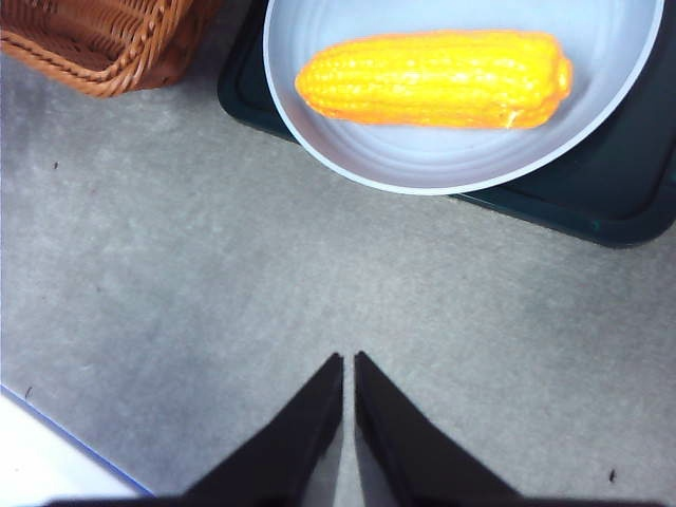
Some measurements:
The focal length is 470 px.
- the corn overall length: 13 cm
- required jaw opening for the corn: 4 cm
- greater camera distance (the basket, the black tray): the basket
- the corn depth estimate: 22 cm
